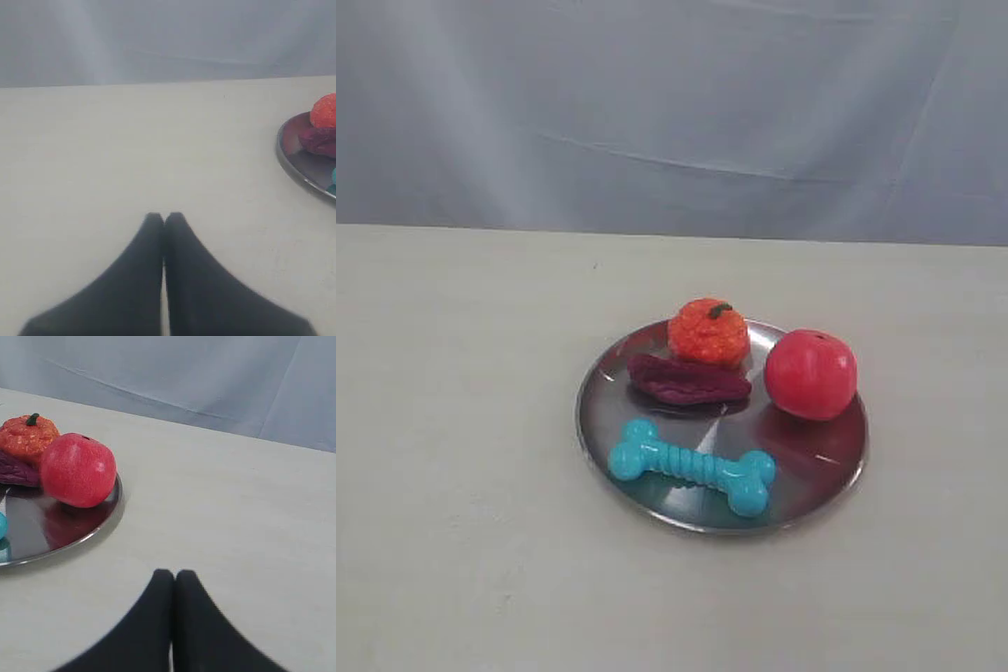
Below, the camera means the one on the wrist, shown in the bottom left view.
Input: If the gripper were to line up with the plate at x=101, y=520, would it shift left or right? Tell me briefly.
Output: To center on the plate at x=101, y=520, the arm must translate left.
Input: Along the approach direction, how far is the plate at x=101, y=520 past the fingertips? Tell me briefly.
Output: The axial distance from the jaws to the plate at x=101, y=520 is 0.277 m.
